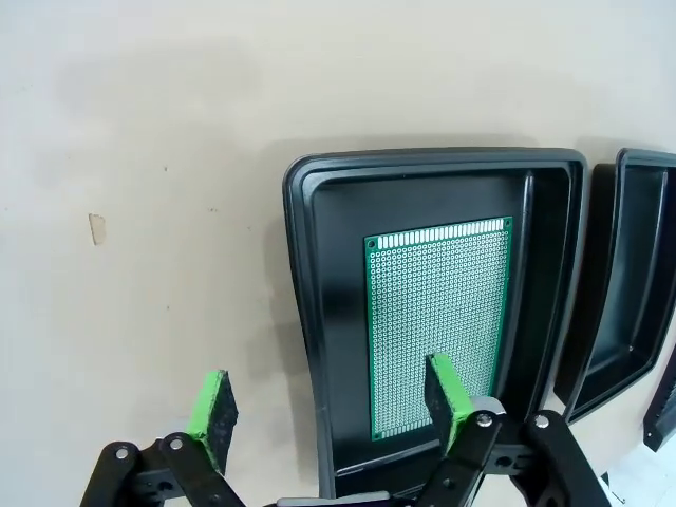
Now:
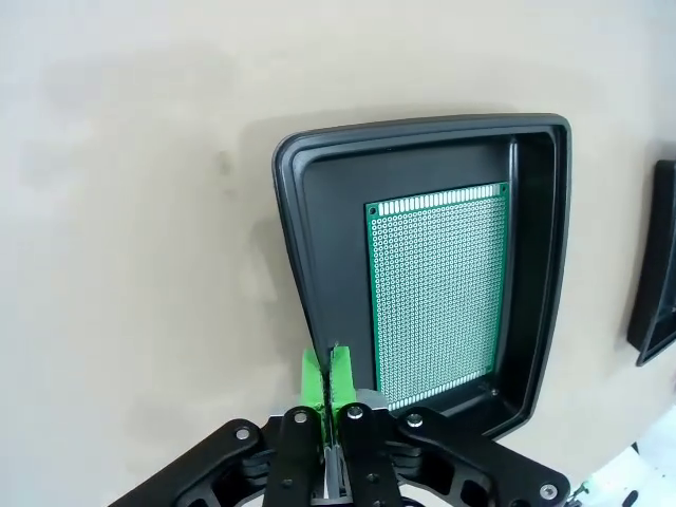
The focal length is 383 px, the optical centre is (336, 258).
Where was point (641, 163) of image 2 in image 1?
hidden
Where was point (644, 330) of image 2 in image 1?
[572, 384]
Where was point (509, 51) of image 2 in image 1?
[299, 32]
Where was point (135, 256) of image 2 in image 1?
out of view
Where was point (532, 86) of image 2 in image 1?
[342, 74]
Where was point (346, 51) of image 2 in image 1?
[70, 78]
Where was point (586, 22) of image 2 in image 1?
out of view
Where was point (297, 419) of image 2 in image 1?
on the gripper
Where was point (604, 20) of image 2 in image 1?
out of view
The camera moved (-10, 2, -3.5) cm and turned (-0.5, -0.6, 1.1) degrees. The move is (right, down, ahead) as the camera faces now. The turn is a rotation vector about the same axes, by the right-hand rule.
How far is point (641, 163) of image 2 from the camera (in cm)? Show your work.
Same point in image 1: hidden, so can't triangulate
Depth by eye: about 21.4 cm
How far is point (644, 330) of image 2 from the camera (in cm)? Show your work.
Same point in image 1: (572, 384)
Lens distortion: too large to triangulate
Depth by eye: about 24.6 cm
